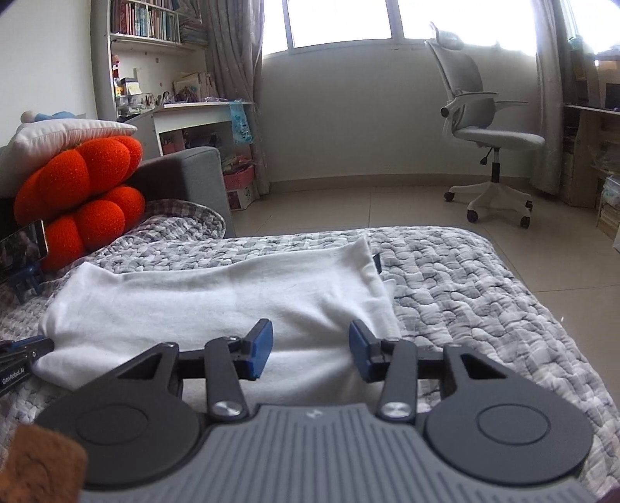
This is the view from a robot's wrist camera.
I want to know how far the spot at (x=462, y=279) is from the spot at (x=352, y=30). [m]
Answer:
2.130 m
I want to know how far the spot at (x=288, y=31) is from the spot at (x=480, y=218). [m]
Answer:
1.828 m
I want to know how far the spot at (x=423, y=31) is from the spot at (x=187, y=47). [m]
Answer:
1.676 m
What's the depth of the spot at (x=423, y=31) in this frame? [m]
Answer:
1.469 m
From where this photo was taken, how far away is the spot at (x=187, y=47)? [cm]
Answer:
148.4 cm
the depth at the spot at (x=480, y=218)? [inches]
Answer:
53.4 in
